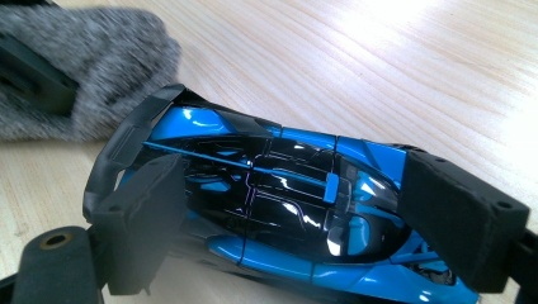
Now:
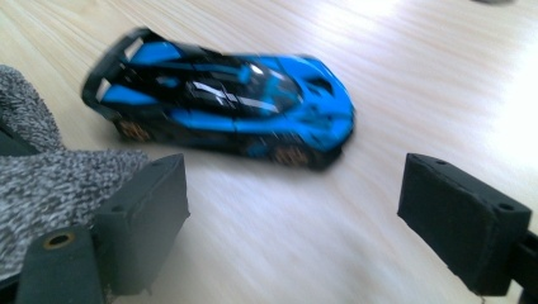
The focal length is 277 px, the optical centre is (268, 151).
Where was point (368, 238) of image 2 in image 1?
out of view
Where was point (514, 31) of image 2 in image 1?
out of view
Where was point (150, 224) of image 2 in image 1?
on the gripper
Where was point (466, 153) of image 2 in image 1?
out of view
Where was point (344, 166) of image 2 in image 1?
out of view
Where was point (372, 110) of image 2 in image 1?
hidden
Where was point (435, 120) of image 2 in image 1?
out of view
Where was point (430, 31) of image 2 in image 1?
out of view
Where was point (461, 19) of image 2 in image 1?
out of view
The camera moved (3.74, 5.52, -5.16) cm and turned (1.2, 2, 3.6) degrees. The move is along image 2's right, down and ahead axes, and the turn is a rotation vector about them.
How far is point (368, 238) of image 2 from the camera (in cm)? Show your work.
In image 1: out of view, so can't triangulate
Estimated depth ≈ 13.0 cm
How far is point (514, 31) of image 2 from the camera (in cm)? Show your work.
In image 1: out of view, so can't triangulate
Estimated depth ≈ 22.0 cm
